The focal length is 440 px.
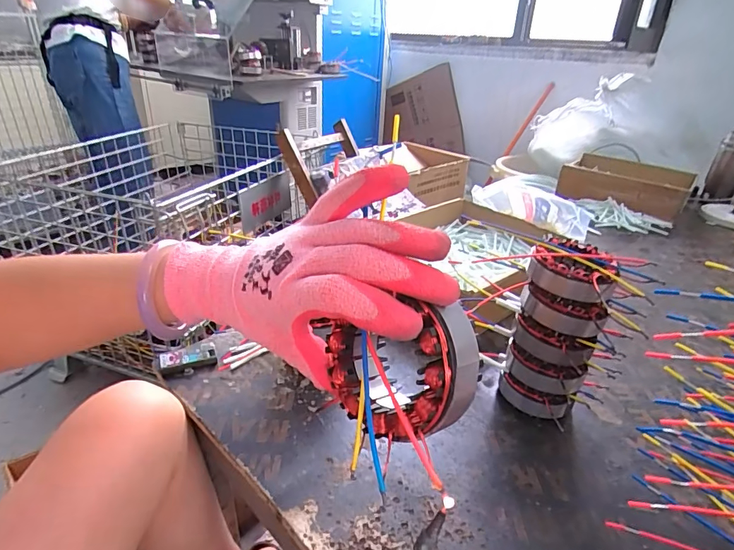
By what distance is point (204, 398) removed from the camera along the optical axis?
0.514m

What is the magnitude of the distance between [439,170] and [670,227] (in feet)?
2.796

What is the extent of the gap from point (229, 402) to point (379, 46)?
2297mm

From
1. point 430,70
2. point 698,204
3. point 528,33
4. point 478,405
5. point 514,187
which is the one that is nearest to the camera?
point 478,405

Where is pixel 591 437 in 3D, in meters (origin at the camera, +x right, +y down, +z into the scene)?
(0.251, 0.182, 0.494)

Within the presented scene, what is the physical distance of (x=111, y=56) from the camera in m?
1.649

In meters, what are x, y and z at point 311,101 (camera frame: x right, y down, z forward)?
(-0.255, -0.801, 2.030)

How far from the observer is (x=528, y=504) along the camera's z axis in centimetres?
42.0

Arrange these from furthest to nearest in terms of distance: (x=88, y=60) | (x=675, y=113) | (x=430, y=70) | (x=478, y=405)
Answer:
(x=430, y=70) → (x=88, y=60) → (x=675, y=113) → (x=478, y=405)

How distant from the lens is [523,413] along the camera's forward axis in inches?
20.25

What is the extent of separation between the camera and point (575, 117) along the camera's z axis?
141.3 cm

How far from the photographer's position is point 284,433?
18.80 inches

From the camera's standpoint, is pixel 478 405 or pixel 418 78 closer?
pixel 478 405

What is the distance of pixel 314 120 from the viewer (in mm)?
2132

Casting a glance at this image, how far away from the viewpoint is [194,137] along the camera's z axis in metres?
1.700

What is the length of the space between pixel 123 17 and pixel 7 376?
152.9 centimetres

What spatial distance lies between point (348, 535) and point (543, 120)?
1476 mm

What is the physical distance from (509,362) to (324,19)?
79.15 inches

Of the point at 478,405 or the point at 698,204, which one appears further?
the point at 698,204

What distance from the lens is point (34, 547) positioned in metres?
0.350

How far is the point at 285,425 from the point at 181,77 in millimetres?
1754

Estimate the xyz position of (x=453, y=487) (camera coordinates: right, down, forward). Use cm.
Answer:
(8.4, 20.8, 43.1)

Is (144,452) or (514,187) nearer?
(144,452)
